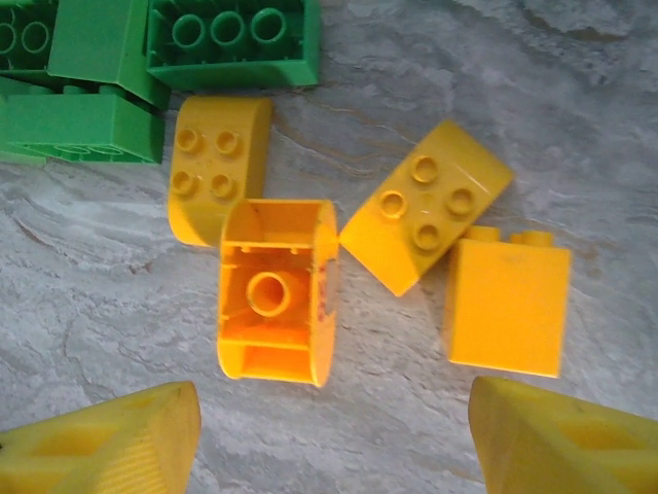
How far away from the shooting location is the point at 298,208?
140 mm

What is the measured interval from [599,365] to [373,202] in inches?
3.97

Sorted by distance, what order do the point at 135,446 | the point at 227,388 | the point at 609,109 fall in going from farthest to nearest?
the point at 227,388
the point at 609,109
the point at 135,446

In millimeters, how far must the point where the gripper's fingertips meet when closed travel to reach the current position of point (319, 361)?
35

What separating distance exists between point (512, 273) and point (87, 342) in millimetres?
180

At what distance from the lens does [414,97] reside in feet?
0.52

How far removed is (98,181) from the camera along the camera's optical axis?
0.600 ft

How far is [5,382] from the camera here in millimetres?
189

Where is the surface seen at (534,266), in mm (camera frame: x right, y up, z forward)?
(61, -6, 119)

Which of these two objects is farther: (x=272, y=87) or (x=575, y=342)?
(x=272, y=87)

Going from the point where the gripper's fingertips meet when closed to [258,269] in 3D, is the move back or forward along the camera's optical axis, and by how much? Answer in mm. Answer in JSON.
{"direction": "forward", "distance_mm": 36}

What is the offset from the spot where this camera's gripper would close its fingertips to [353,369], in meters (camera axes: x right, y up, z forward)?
(0.008, -0.013, 0.066)

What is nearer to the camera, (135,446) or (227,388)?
(135,446)

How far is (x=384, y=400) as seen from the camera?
0.515 feet

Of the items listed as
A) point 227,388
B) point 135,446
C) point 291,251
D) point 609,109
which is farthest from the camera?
point 227,388

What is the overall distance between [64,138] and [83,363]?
0.10m

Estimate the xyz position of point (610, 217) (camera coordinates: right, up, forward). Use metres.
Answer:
(0.101, 0.011, 0.144)

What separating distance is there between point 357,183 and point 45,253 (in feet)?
0.49

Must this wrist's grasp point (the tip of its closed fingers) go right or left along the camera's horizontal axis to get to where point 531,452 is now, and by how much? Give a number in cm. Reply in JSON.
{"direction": "right", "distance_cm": 3.3}

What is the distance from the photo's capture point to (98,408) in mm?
76

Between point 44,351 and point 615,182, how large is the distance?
9.89 inches

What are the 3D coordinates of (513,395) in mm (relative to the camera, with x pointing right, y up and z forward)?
(36, -29, 79)

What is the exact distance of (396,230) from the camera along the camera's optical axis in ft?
0.45

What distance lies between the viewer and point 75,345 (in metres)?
0.18

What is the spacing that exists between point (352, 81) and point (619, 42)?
0.10 m

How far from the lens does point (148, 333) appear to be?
0.18m

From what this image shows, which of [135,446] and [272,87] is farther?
[272,87]
